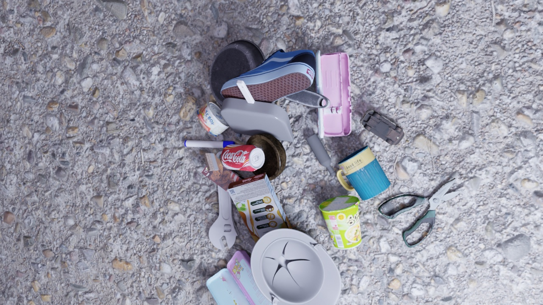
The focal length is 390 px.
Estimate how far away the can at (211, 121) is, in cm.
101.0
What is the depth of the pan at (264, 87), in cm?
93.3
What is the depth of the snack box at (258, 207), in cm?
99.7
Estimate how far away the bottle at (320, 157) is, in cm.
97.1
